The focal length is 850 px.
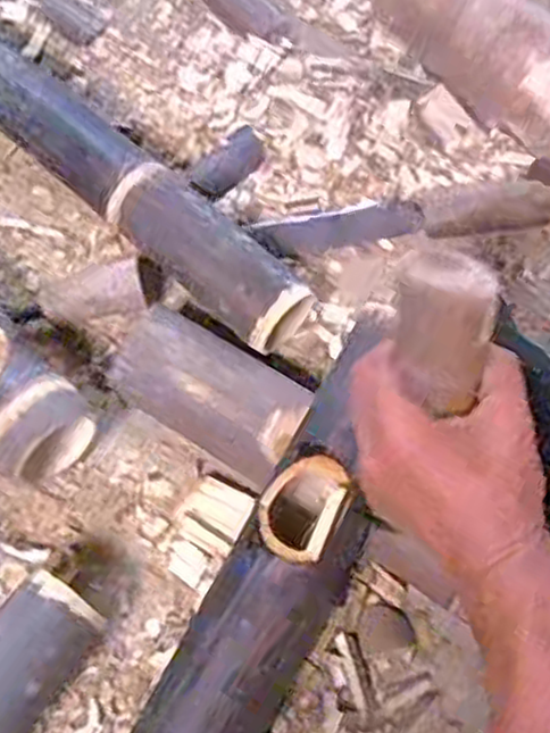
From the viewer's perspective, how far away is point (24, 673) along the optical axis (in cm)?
58.1

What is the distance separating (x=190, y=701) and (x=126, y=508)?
0.469ft

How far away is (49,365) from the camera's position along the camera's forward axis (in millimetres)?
620

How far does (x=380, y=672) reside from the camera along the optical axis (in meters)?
0.585

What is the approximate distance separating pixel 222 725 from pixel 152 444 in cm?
20.5

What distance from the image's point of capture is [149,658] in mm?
593

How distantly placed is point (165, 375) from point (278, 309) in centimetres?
9.5

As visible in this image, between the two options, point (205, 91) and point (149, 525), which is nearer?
point (149, 525)

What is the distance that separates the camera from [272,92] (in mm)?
746

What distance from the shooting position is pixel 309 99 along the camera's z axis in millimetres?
745

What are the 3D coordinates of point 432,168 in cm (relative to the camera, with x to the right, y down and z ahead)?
(13.3, -16.7, 71.7)

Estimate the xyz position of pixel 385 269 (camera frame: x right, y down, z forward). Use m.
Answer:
(0.090, -0.078, 0.685)

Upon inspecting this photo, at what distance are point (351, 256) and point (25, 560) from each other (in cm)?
34.5

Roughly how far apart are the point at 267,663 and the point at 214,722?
0.171ft

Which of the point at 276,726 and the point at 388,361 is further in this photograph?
the point at 276,726

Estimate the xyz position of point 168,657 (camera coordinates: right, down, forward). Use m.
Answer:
(-0.074, 0.203, 0.594)

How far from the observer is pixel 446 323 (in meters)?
0.448

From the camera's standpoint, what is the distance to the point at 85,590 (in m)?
0.612

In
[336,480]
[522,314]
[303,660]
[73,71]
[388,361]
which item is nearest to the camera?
[388,361]

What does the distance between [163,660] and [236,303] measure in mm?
257

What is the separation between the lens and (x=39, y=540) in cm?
62.0

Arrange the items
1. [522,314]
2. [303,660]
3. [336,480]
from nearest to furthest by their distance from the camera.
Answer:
[336,480] → [303,660] → [522,314]

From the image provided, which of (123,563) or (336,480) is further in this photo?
(123,563)
